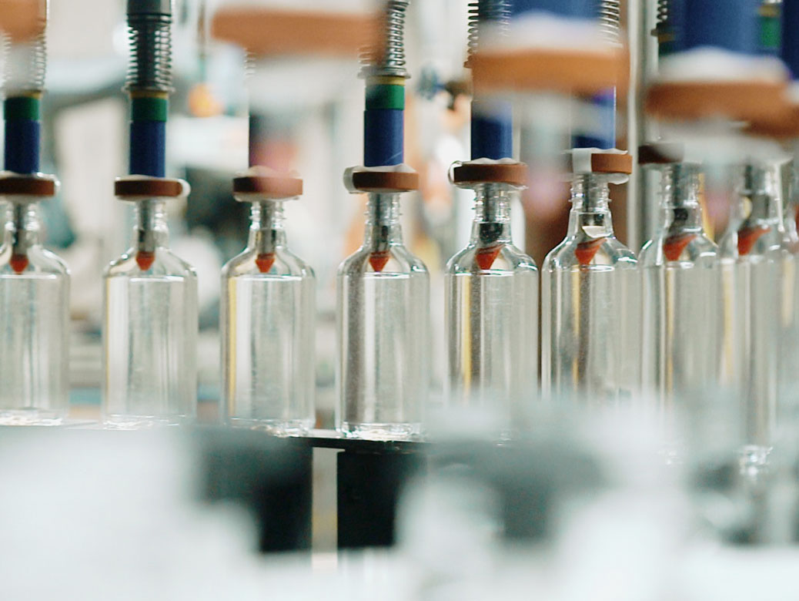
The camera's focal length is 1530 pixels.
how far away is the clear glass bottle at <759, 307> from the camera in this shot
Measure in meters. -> 1.040 m
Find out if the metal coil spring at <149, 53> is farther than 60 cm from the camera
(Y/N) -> Y
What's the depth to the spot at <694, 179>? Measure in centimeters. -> 106.5 cm
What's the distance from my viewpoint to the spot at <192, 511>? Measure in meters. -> 1.085 m
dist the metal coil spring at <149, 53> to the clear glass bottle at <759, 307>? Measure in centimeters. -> 48.0 cm
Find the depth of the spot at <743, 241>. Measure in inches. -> 41.3 in
